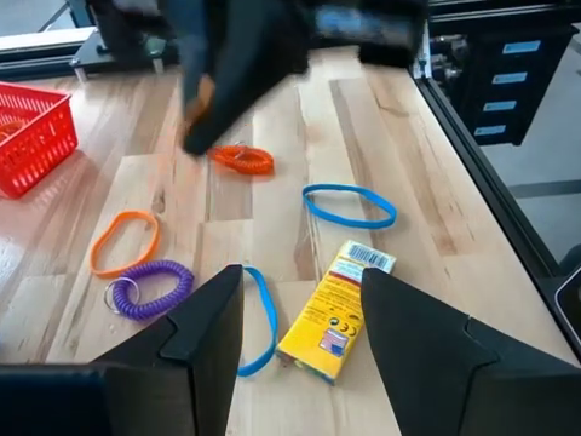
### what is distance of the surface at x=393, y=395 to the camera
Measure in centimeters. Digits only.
8.7

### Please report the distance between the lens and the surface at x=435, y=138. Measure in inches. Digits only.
14.7

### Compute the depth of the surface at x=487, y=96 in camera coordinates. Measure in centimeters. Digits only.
58.6

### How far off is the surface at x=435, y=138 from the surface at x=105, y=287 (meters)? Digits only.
0.311

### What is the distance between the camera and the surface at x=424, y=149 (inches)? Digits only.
14.3

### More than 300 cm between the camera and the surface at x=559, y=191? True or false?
false

